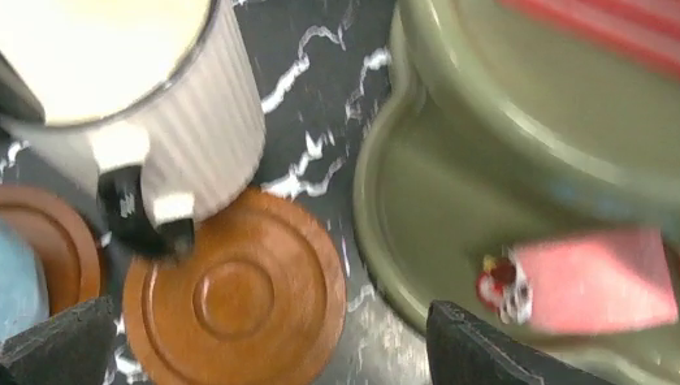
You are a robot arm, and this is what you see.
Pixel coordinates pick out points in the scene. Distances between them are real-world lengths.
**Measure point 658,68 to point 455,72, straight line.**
As the crow flies, point 658,68 to point 455,72 is 5.6 centimeters.

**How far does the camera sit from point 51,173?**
The camera depth at point 51,173 is 30.1 centimeters.

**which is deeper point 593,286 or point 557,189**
When point 593,286 and point 557,189 are compared by camera distance, the farther is point 593,286.

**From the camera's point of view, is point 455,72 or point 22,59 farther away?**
Of the pair point 22,59 and point 455,72, the one farther out is point 22,59.

